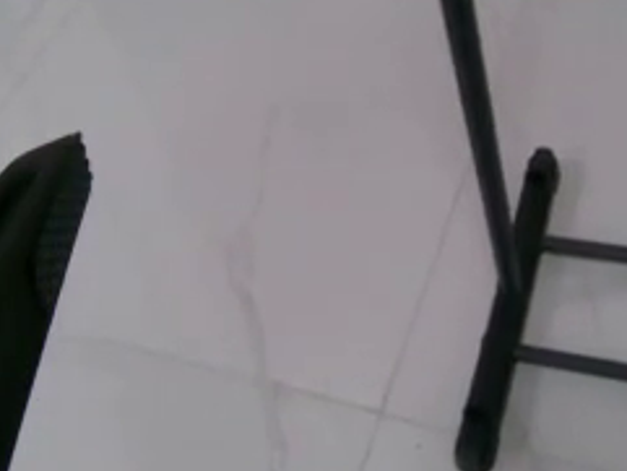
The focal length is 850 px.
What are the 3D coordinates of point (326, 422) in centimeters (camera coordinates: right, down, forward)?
(1.5, 20.2, 93.3)

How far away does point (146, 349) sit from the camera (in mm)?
1046

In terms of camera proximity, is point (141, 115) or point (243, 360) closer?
point (243, 360)

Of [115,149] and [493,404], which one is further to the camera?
[115,149]

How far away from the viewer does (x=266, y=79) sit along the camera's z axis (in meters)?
1.265

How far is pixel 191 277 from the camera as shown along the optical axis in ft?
3.579

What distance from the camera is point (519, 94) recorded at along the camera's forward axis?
112.7cm

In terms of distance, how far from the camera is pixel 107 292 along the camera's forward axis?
1.112m

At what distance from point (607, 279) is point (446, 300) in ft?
0.597

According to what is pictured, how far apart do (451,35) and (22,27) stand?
1.090 m

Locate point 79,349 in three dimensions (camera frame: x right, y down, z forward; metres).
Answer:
(-0.290, 0.141, 1.073)

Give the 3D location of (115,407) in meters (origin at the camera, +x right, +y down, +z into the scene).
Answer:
(-0.231, 0.200, 1.012)

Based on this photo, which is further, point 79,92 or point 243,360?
point 79,92

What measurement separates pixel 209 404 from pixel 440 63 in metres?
0.567

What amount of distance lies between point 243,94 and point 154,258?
0.295 meters

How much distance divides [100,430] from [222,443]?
0.154 m

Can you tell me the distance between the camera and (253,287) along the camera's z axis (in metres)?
1.058

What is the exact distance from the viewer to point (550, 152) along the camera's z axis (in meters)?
1.030

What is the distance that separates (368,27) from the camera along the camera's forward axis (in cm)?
127.5

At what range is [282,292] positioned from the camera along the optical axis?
1.043 meters

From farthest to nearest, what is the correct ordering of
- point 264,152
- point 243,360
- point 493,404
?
point 264,152 > point 243,360 > point 493,404

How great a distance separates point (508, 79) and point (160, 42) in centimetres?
57.8

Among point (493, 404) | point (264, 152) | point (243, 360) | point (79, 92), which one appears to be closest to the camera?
point (493, 404)
